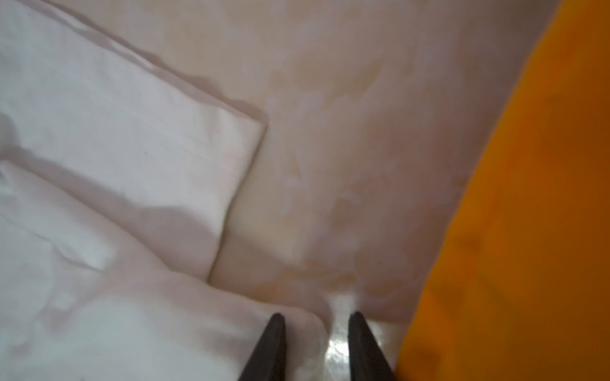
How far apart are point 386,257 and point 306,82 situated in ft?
0.217

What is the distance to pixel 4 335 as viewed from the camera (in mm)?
158

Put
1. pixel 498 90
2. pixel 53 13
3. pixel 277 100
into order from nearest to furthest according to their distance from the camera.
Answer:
pixel 498 90, pixel 277 100, pixel 53 13

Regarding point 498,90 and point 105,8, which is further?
point 105,8

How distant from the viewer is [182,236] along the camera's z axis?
119 mm

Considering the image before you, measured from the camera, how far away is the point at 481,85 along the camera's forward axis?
7.7cm

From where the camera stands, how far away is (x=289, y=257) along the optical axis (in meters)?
0.108

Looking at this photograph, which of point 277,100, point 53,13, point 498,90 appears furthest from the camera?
point 53,13

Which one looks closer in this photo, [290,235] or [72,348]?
[290,235]

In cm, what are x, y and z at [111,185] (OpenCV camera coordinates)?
(-8.9, -0.2, 12.4)

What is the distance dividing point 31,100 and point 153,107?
0.073 m

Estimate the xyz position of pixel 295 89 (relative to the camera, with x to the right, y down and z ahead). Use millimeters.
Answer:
(-3, -35, 94)

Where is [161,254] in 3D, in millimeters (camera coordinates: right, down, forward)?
(-65, 27, 123)

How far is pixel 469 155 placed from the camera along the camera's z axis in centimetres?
8.1

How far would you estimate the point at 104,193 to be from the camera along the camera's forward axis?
0.412 feet

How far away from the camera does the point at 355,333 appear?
0.083 meters

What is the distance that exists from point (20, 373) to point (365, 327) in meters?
0.201

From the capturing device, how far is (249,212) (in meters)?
0.109

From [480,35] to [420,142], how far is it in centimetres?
3.3

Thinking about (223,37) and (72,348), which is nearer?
(223,37)

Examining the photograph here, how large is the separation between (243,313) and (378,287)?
0.060 m

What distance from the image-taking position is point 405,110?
0.085 meters

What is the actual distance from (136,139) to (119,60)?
32 millimetres
